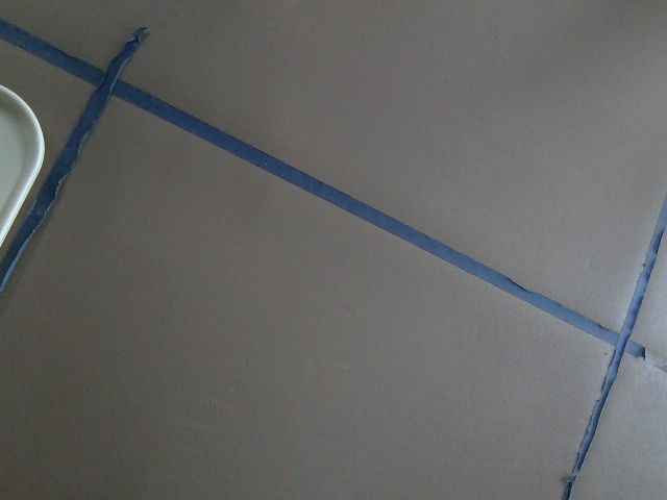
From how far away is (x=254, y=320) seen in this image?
298mm

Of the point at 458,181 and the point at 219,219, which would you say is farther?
the point at 458,181

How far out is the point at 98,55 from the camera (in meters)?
0.278

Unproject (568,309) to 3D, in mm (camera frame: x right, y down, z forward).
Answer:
(174, 42, 359)

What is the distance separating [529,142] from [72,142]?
302 mm

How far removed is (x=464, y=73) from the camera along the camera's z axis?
0.340 meters

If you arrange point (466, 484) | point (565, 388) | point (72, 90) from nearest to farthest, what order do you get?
point (72, 90)
point (466, 484)
point (565, 388)

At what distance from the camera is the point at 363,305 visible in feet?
1.040

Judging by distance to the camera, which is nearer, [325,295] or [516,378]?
[325,295]

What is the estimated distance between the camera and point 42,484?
266 mm

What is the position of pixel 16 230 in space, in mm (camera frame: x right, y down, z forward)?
(-174, -12, 265)

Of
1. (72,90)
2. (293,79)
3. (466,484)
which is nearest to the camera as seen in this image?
(72,90)

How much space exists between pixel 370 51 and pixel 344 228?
12.0 cm

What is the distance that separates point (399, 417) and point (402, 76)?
0.750 feet

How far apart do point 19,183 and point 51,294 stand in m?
0.062

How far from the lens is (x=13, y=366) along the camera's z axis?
0.865 ft

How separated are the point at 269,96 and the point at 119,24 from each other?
0.094 meters

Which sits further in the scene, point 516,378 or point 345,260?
point 516,378

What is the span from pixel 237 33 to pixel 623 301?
1.113 ft

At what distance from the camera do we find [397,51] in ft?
1.074

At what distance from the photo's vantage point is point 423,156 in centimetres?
33.0

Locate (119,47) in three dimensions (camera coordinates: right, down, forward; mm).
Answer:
(-125, -120, 281)

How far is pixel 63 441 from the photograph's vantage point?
0.883 ft
